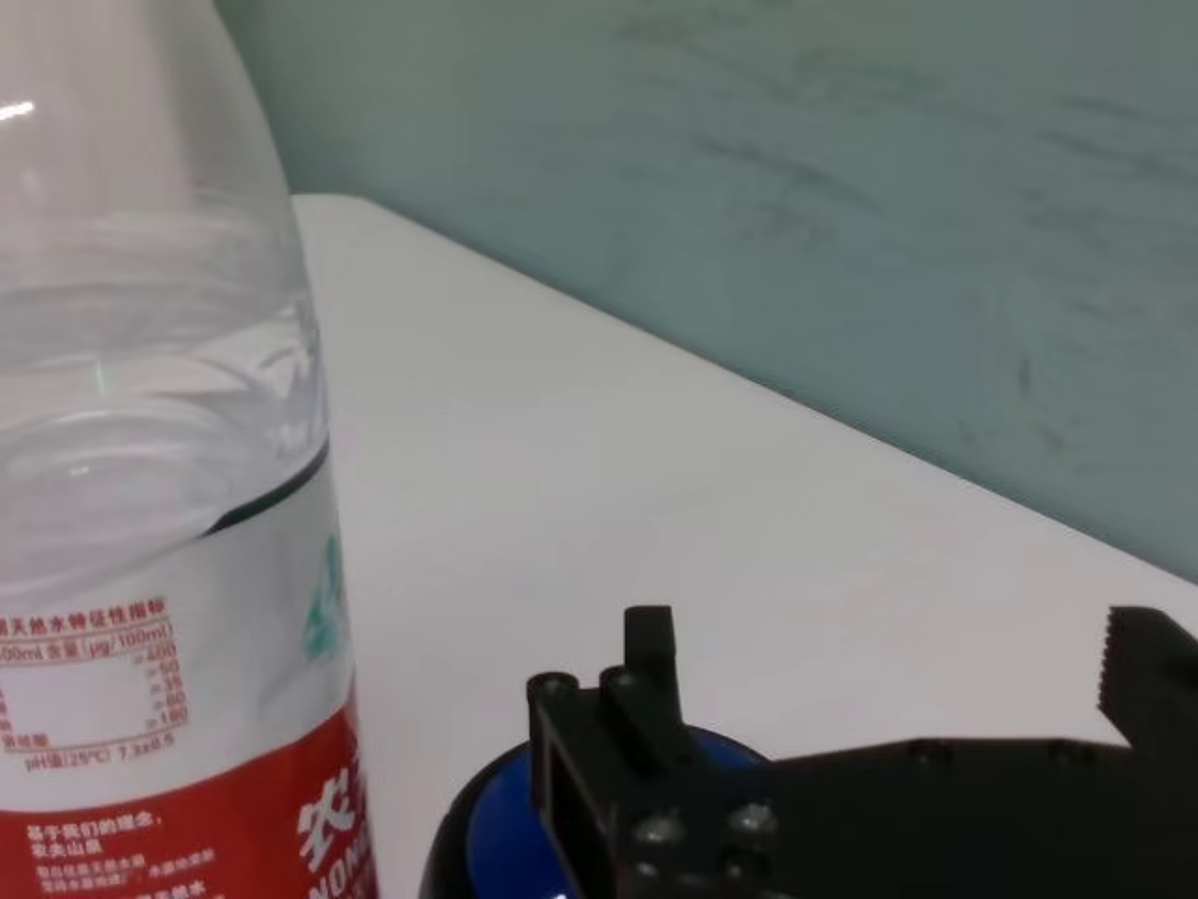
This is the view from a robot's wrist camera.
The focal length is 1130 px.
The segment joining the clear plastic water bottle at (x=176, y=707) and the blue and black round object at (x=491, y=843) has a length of 88 millimetres.
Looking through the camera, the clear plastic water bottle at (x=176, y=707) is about 146 millimetres away.
